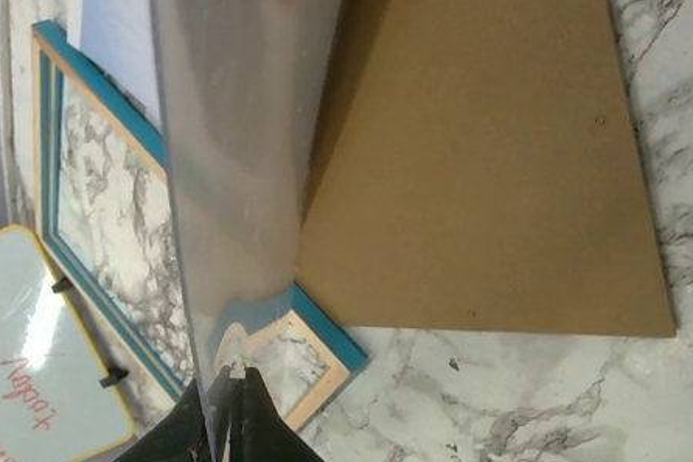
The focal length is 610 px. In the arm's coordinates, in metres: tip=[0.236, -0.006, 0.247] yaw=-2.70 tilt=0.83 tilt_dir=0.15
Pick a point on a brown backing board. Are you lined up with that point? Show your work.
Brown backing board: pixel (480, 196)
Going straight down, the gripper lands at: (615, 120)
Gap right in the picture ≈ -0.055 m
Gap up in the picture ≈ -0.059 m
Picture right, in the arm's axes = (cos(yaw), sin(yaw)) = (cos(-2.70), sin(-2.70)) = (-0.904, -0.427)
Picture up, in the arm's axes = (-sin(yaw), cos(yaw)) = (0.427, -0.904)
Move = gap right × picture right + gap up × picture up = -0.055 × (-0.904, -0.427) + (-0.059) × (0.427, -0.904) = (0.025, 0.077) m
Goal = tip + move = (0.236, -0.006) + (0.025, 0.077) = (0.261, 0.071) m
Distance to move = √(0.025² + 0.077²) = 0.081 m
Lined up (within 0.02 m)? 0.081 ≥ 0.02, so no
